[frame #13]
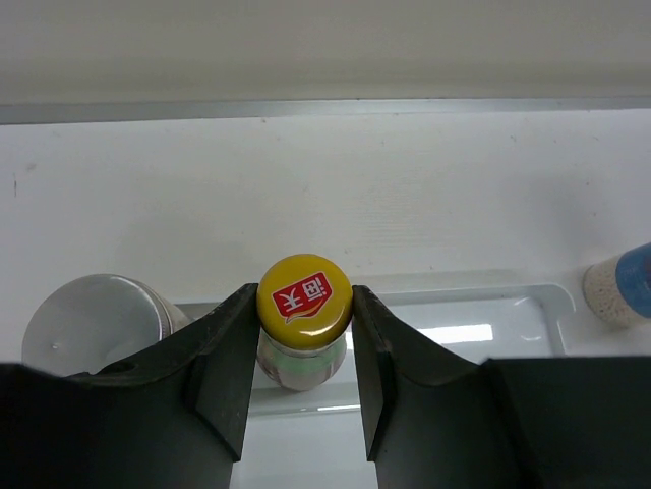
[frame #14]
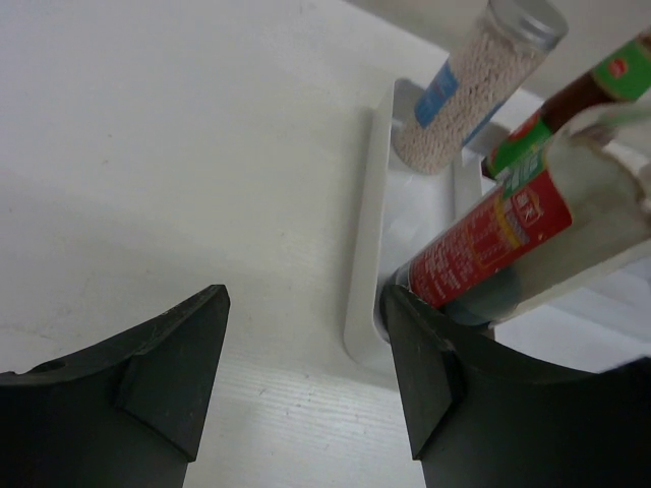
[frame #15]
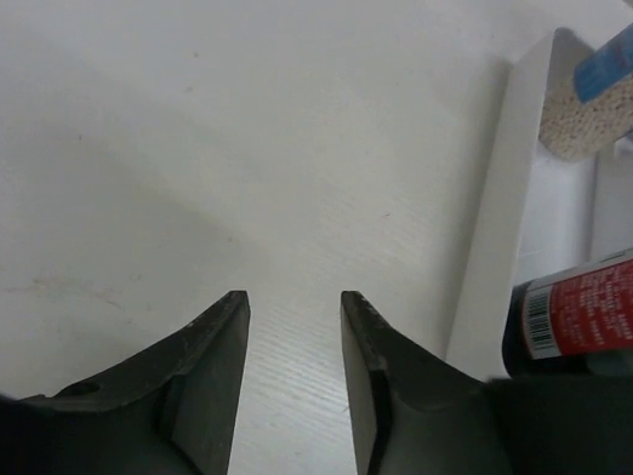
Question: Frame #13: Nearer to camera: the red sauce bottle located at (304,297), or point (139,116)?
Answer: red sauce bottle located at (304,297)

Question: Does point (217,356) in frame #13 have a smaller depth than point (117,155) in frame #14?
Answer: Yes

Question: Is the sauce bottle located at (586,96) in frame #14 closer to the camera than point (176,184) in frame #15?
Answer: No

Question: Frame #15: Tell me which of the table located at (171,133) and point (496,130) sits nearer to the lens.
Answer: table located at (171,133)

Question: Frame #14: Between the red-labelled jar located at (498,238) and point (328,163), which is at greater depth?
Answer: point (328,163)

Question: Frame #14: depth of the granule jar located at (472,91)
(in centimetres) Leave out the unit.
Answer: 30.2

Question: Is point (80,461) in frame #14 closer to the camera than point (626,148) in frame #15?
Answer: Yes

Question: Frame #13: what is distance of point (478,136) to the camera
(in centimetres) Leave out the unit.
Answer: 39.6

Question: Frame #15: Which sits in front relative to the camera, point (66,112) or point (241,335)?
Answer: point (241,335)

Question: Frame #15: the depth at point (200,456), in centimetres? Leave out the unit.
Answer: 9.0

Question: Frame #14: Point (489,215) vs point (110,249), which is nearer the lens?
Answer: point (489,215)

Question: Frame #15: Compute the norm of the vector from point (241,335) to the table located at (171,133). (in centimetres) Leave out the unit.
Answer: 13.9

